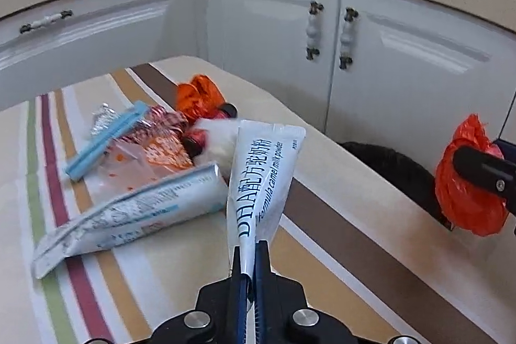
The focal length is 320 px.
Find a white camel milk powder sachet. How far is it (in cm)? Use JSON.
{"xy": [266, 153], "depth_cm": 16.6}
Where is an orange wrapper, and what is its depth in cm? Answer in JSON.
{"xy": [470, 208], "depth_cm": 14.4}
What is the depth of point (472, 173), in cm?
13.9
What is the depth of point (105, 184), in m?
0.231
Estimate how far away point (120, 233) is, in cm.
17.4
